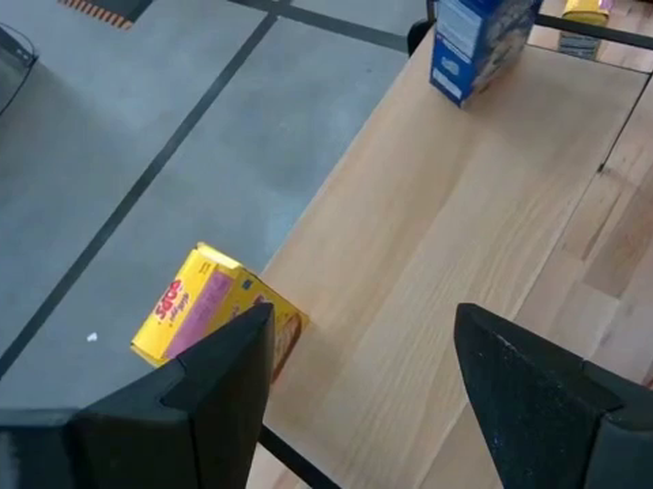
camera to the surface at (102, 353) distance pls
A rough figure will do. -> 5 feet.
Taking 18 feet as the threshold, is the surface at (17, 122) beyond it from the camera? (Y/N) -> N.
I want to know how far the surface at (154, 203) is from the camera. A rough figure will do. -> 6 feet.
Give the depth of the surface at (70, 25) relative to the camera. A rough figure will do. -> 8 feet.
